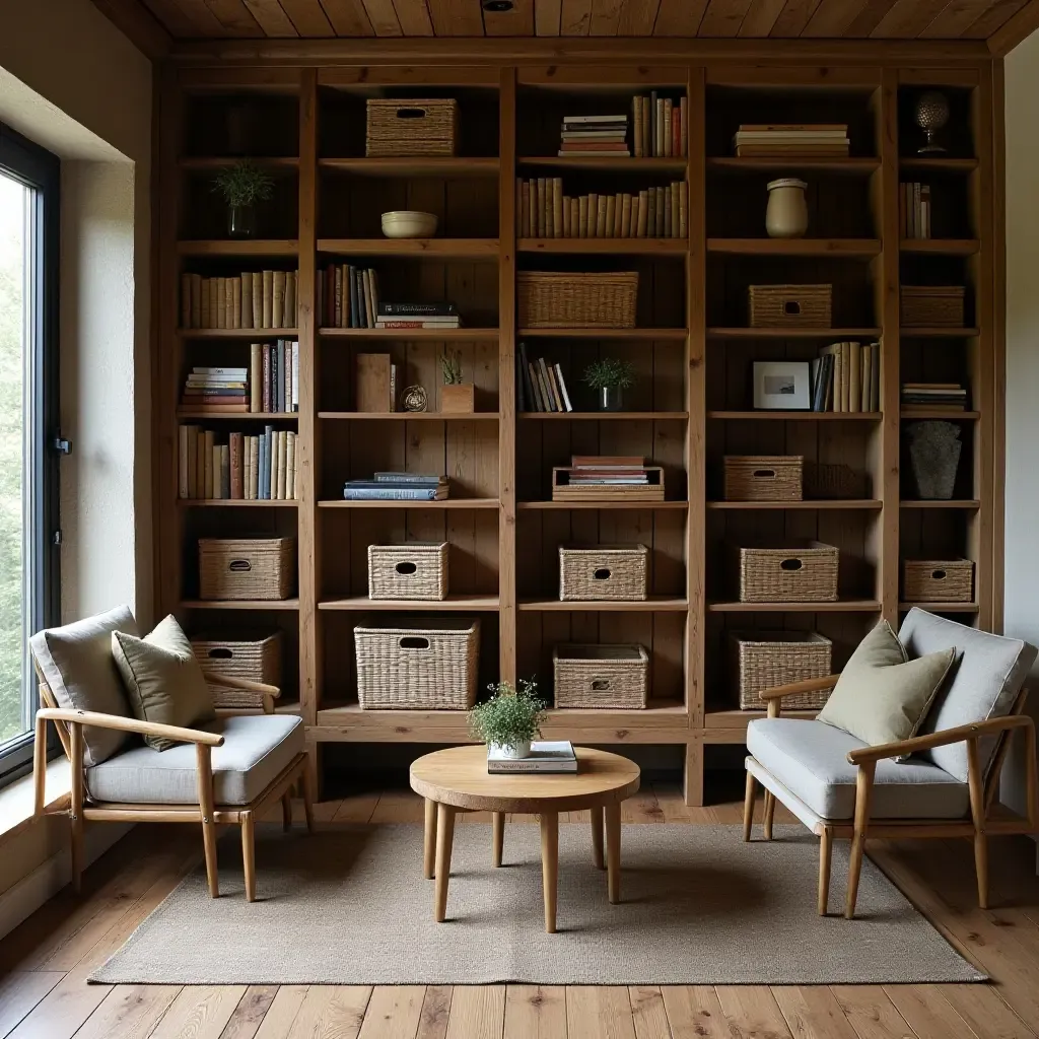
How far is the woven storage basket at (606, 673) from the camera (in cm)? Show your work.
Edges: (553, 677), (648, 677)
True span ≈ 38.4 cm
Span in the image = 648 − 553 = 95 px
Focal length ≈ 1070 px
Depth = focal length × true span ÷ span in the image = 1070 × 38.4 ÷ 95 = 432.5 cm
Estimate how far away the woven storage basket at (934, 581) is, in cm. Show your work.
Edges: (903, 581), (973, 581)
True span ≈ 28.6 cm
Span in the image = 973 − 903 = 70 px
Depth = focal length × true span ÷ span in the image = 1070 × 28.6 ÷ 70 = 437.2 cm
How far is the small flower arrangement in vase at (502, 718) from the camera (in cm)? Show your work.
Edges: (506, 682), (506, 758)
True span ≈ 23.8 cm
Span in the image = 758 − 682 = 76 px
Depth = focal length × true span ÷ span in the image = 1070 × 23.8 ÷ 76 = 335.1 cm
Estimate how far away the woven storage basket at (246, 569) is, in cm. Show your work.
Edges: (198, 570), (295, 569)
True span ≈ 39.6 cm
Span in the image = √((295 − 198)² + (570 − 569)²) = 97 px
Depth = focal length × true span ÷ span in the image = 1070 × 39.6 ÷ 97 = 436.8 cm
